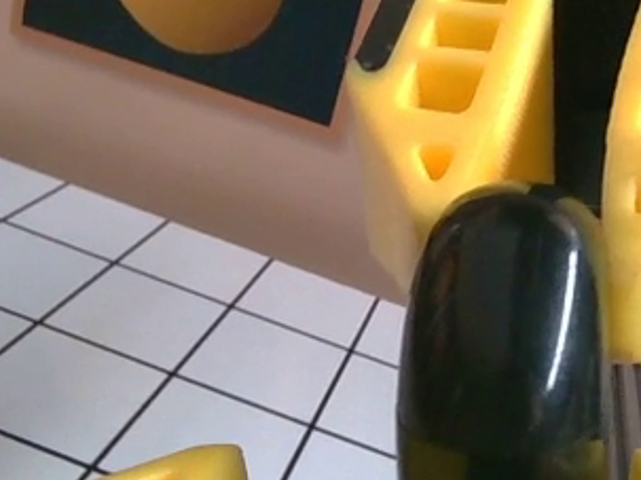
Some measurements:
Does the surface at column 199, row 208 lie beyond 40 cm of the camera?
Yes.
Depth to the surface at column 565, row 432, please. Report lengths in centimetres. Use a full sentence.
The z-distance from the camera to the surface at column 565, row 432 is 7.7 cm.
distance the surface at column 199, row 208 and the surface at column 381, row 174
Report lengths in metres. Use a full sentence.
The Euclidean distance from the surface at column 199, row 208 to the surface at column 381, row 174 measures 0.717 m.
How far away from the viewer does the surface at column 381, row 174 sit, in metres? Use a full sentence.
The z-distance from the camera to the surface at column 381, row 174 is 0.118 m.
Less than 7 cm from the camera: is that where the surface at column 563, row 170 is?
No.
